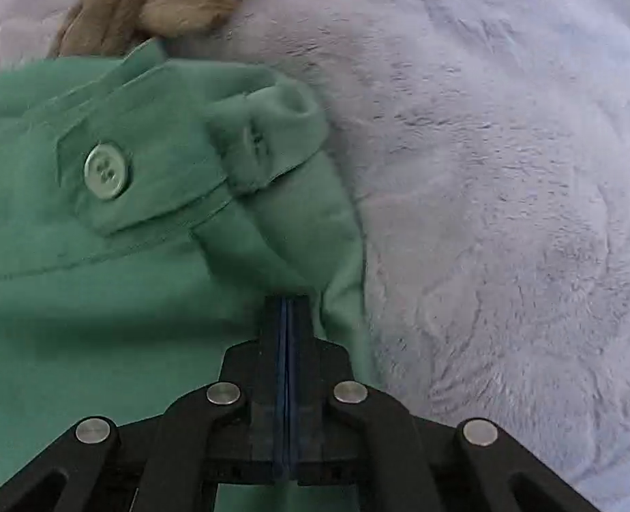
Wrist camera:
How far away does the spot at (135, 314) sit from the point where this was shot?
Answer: The spot at (135, 314) lies at roughly 10.1 cm from the camera.
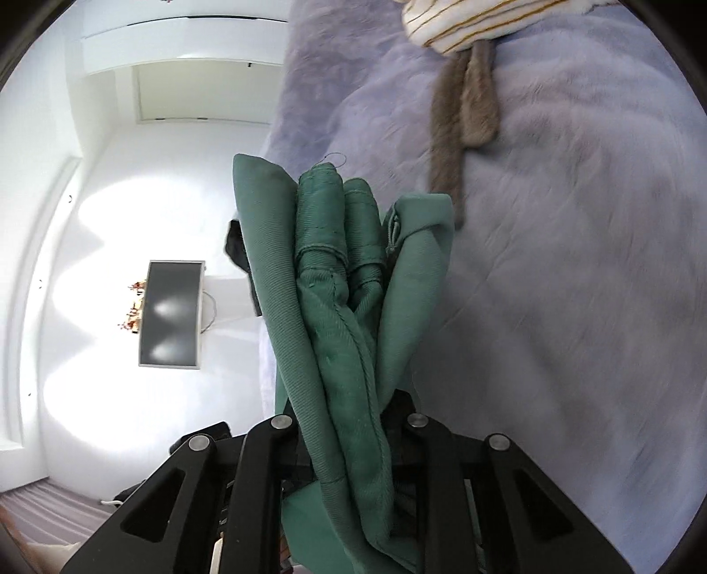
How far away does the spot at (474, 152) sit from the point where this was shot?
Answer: The spot at (474, 152) lies at roughly 17.7 cm from the camera.
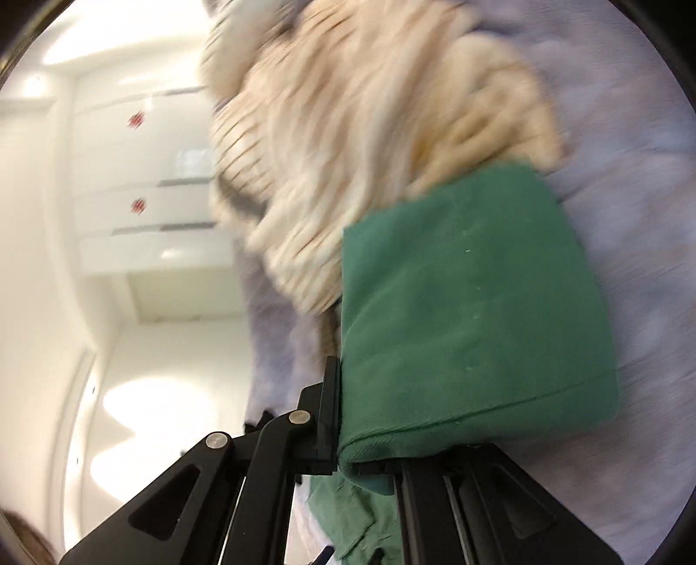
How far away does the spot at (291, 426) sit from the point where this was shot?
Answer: The spot at (291, 426) lies at roughly 7.6 cm from the camera.
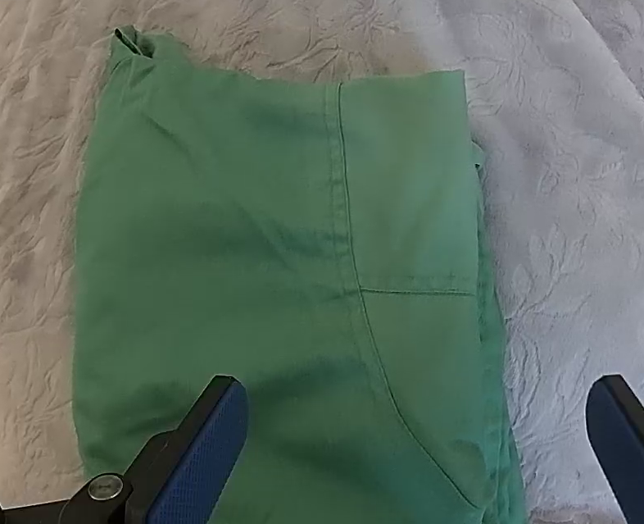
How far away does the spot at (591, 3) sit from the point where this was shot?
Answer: The spot at (591, 3) lies at roughly 28.3 cm from the camera.
